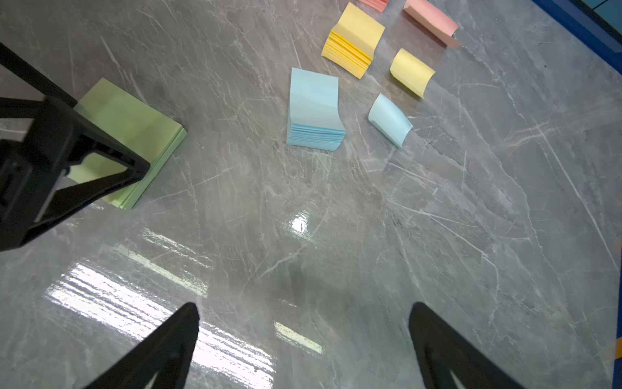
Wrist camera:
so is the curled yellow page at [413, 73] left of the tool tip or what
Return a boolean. False
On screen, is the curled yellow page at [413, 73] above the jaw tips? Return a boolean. True
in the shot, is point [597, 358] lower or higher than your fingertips Lower
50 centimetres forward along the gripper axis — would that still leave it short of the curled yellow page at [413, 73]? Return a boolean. False
